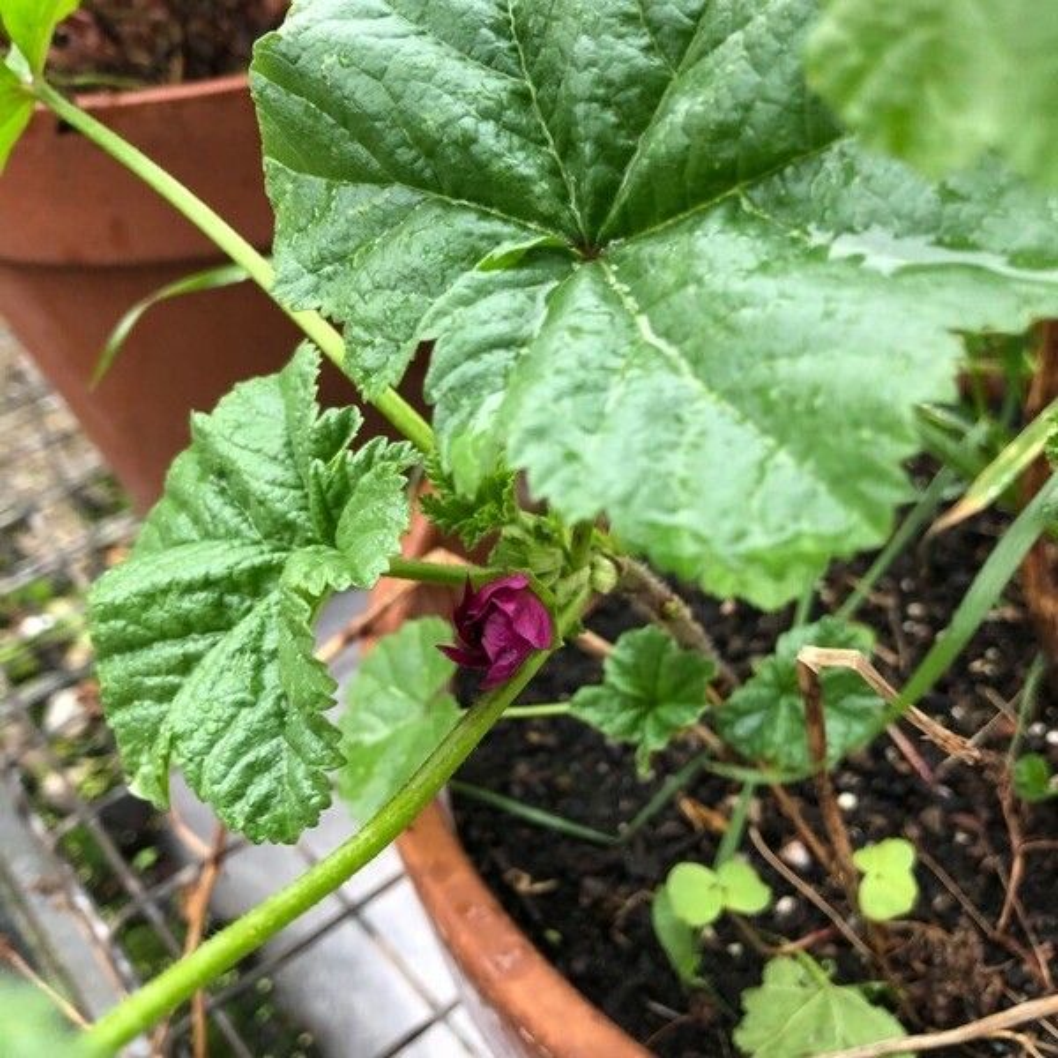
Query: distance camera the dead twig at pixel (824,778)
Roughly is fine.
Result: Its depth is about 43 cm.
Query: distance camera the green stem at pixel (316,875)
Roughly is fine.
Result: Its depth is about 35 cm.
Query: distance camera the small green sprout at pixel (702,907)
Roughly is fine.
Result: Its depth is about 44 cm.
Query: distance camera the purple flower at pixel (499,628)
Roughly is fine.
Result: Its depth is about 38 cm.
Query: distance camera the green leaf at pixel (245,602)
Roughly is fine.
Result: Its depth is about 39 cm.
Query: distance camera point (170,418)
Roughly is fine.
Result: Its depth is about 65 cm.
